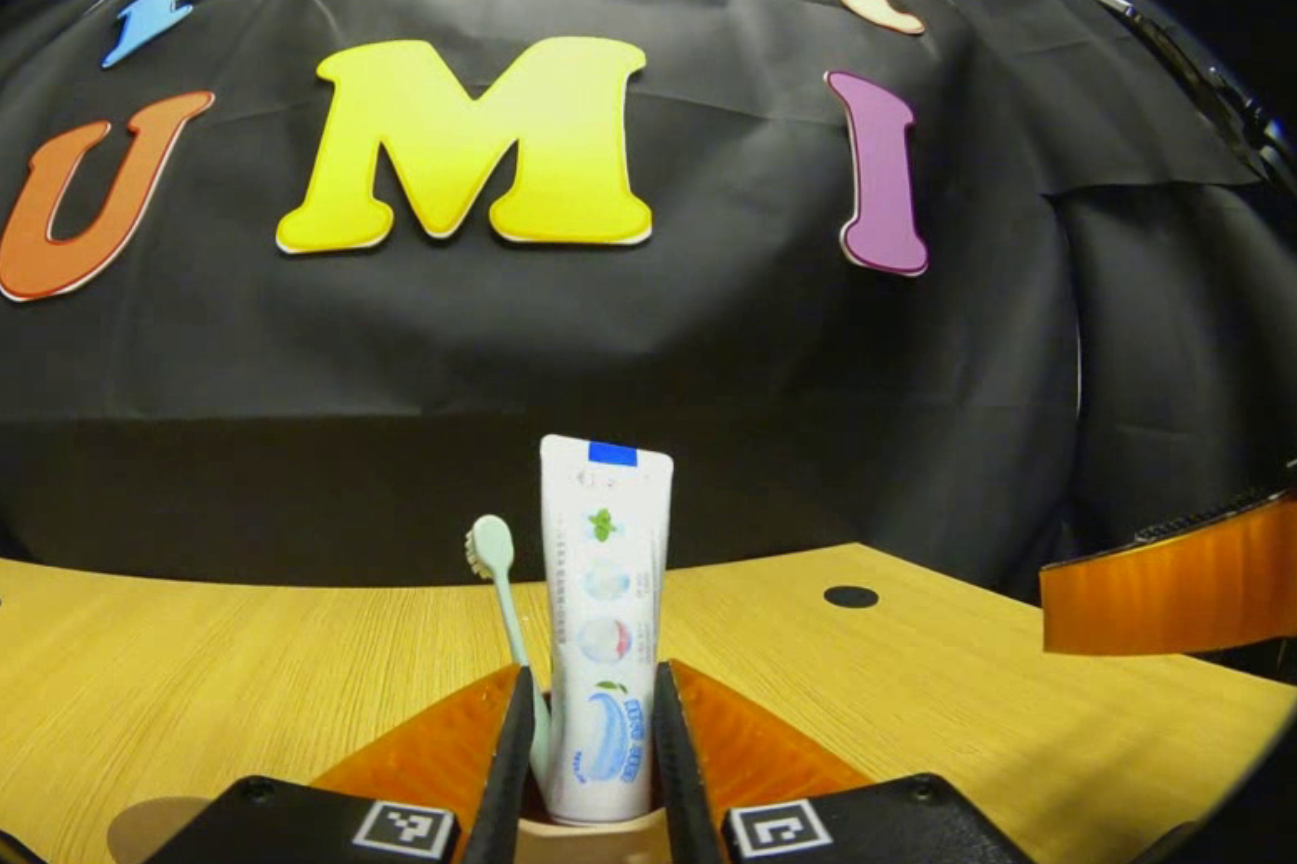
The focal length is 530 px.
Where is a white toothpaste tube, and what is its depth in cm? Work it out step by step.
Pixel: (604, 580)
Endpoints: (552, 629), (659, 630)
Span in the image = sqrt((659 - 552)**2 + (630 - 629)**2) = 107 px
True span ~ 2.6 cm
Depth = focal length * true span / span in the image = 530 * 2.6 / 107 = 12.9 cm
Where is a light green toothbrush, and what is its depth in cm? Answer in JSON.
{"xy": [493, 562], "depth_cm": 18.2}
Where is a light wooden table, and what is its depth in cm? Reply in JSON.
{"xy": [208, 664], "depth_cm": 25.0}
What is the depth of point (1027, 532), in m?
0.618
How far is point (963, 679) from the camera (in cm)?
28.2
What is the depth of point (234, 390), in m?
0.369
